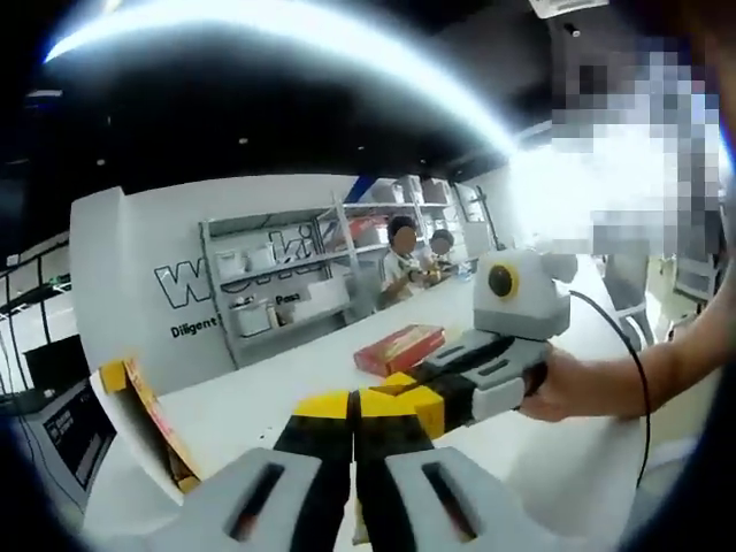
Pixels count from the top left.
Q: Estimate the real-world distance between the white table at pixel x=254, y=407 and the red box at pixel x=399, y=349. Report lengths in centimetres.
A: 42.2 centimetres.
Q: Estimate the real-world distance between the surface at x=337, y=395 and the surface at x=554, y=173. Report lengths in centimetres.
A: 500.2 centimetres.
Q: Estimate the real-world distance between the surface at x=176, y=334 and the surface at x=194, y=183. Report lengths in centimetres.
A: 174.6 centimetres.
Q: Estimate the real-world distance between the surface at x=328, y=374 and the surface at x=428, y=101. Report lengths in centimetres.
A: 306.9 centimetres.
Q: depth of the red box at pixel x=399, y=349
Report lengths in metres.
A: 0.613 metres.
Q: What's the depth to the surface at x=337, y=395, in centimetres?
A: 10.3 centimetres.
